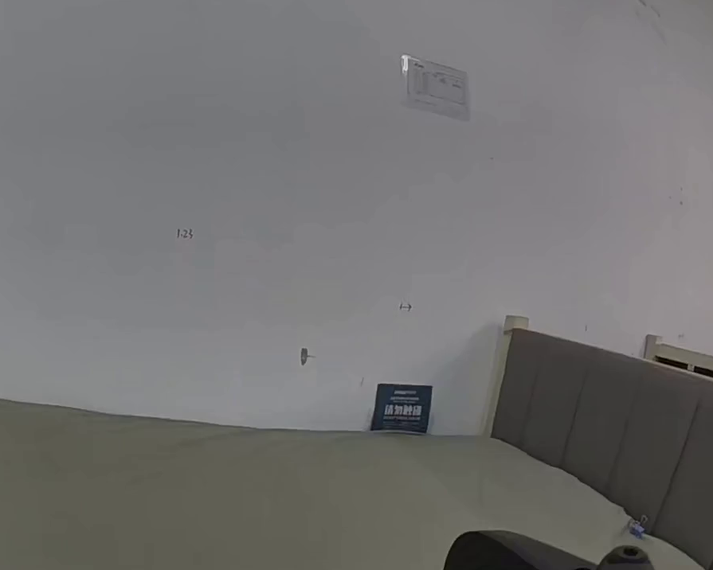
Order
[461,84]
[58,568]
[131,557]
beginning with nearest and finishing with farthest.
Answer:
[58,568] < [131,557] < [461,84]

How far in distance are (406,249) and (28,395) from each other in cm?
108.1

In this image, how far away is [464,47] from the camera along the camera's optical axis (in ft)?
4.27

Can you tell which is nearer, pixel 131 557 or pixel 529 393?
pixel 131 557

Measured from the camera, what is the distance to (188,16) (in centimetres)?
101.1

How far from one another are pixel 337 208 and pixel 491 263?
0.50 m

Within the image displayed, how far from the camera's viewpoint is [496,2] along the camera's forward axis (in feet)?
4.42

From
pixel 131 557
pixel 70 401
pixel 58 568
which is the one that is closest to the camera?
pixel 58 568

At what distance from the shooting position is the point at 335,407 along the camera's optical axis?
47.16 inches

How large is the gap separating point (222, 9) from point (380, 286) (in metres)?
0.85

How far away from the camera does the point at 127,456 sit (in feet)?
2.40

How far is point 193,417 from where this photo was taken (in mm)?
1064

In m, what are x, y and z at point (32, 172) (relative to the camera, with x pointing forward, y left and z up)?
(0.892, 0.776, 0.302)

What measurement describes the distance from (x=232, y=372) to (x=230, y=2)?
991mm

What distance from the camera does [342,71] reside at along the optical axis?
3.820 feet

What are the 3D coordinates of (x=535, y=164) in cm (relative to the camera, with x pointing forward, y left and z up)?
(140.0, -59.6, 37.7)

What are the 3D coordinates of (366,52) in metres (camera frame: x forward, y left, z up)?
(1.188, -0.068, 0.644)

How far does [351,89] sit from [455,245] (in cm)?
51.0

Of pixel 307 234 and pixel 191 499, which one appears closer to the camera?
pixel 191 499

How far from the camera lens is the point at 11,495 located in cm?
47.9

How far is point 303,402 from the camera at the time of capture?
45.89 inches

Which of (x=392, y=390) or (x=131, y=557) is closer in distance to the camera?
(x=131, y=557)

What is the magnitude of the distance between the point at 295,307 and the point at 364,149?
0.46 m
